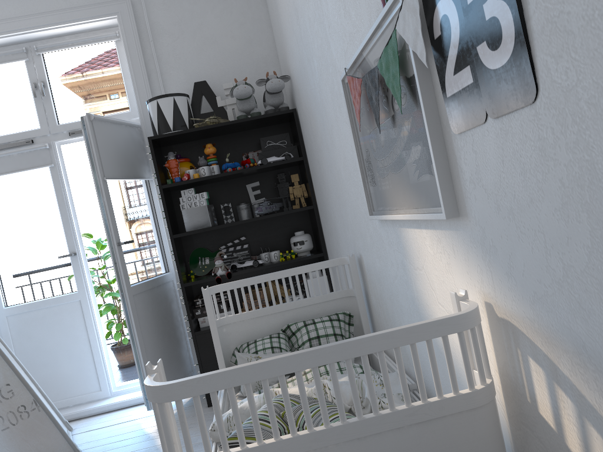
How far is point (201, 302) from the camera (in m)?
3.330
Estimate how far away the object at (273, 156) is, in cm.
350.9
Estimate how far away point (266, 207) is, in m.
3.292
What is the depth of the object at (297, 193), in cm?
335.1
